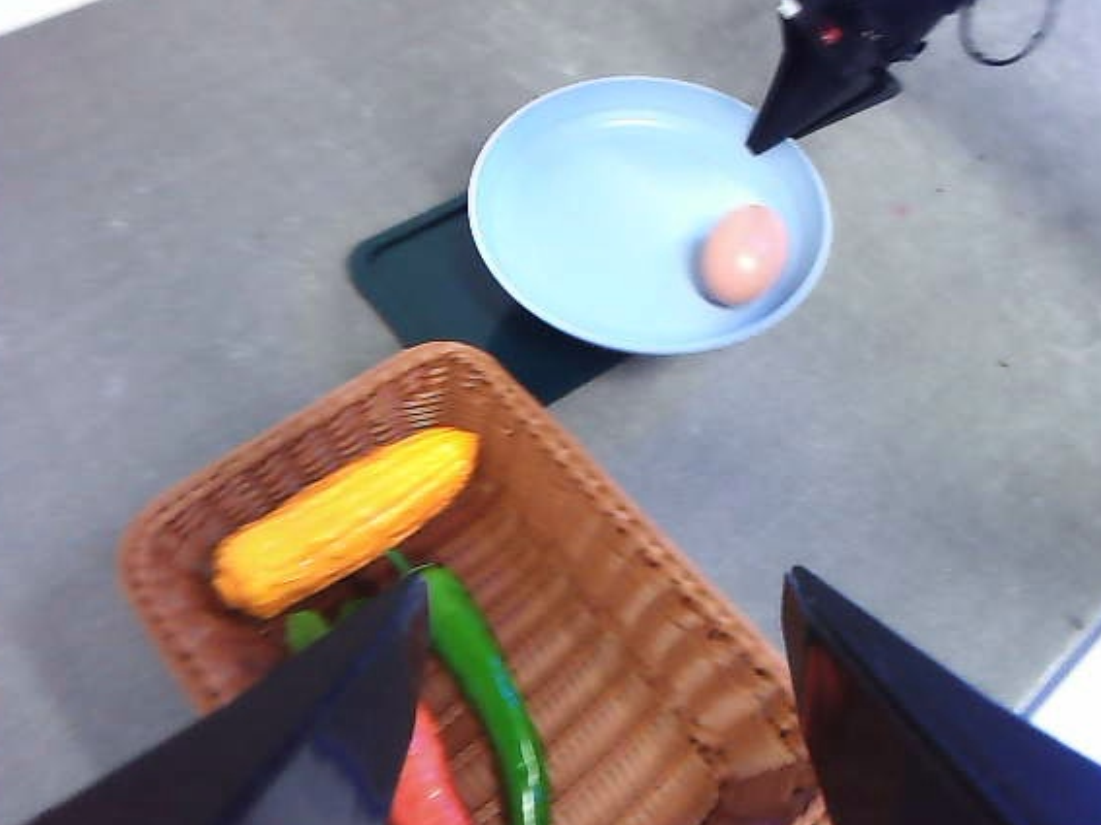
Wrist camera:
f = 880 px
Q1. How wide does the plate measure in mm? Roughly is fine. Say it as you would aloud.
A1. two hundred nineteen millimetres

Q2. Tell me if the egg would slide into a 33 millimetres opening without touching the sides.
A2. nope

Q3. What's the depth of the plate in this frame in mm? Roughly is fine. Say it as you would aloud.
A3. five hundred eighty-eight millimetres

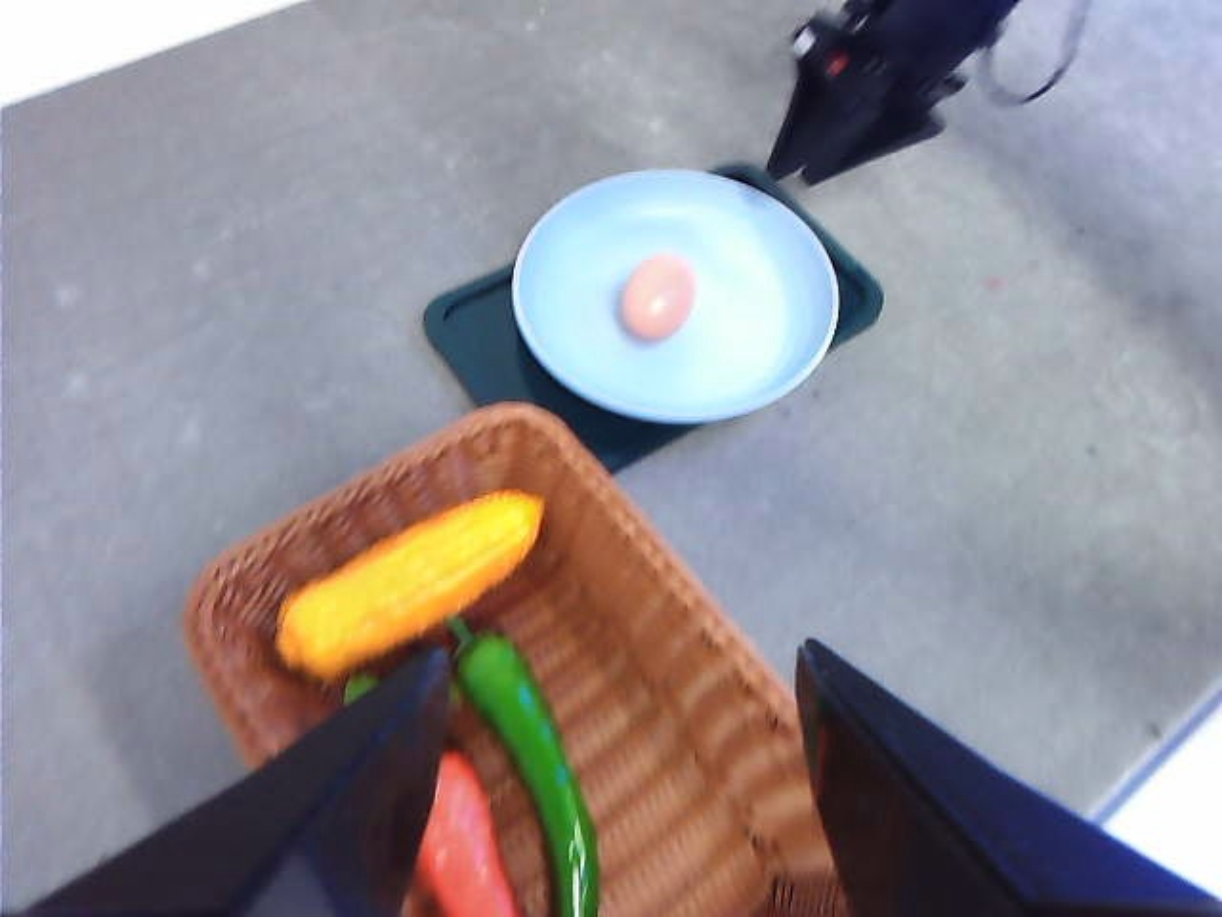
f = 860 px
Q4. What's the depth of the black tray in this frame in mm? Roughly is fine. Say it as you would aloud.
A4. five hundred sixty-four millimetres

